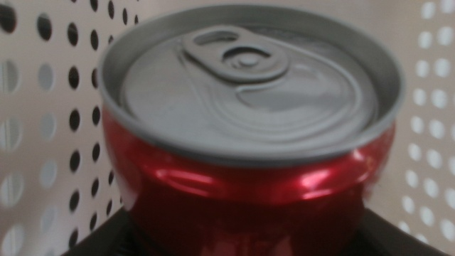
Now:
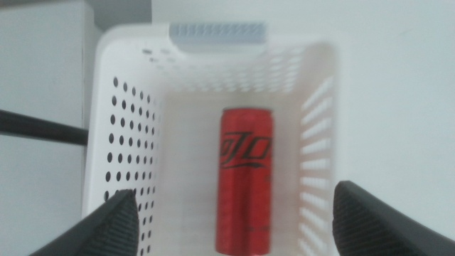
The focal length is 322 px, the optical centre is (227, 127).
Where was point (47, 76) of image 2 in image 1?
out of view
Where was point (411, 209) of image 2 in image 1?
out of view
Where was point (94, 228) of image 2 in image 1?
on the gripper
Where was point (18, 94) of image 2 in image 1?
out of view
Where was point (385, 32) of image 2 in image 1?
out of view
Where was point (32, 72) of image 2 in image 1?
out of view
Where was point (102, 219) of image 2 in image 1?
on the gripper
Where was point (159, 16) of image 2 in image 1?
out of view
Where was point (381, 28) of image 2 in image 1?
out of view
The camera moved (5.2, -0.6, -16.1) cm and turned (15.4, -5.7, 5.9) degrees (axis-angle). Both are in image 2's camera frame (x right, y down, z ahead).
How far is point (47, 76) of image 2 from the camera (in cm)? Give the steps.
Same point in image 1: out of view, so can't triangulate
Estimated depth ≈ 43.2 cm
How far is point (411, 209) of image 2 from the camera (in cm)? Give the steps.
Same point in image 1: out of view, so can't triangulate
Estimated depth ≈ 33.7 cm
